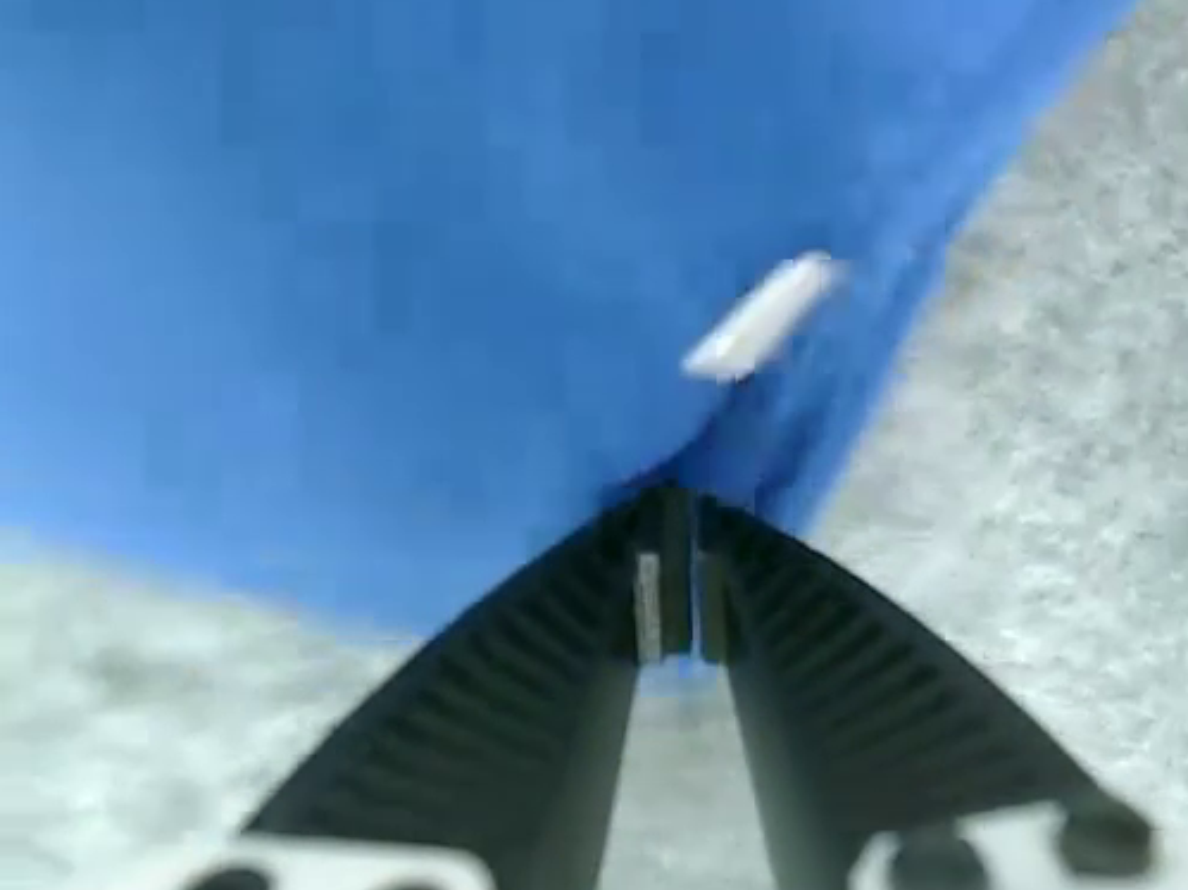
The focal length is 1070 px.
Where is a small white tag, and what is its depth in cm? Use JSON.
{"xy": [767, 320], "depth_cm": 13.6}
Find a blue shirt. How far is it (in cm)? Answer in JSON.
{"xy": [472, 122], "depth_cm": 12.8}
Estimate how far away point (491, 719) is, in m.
0.09
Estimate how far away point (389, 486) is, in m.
0.15
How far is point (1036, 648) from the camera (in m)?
0.18
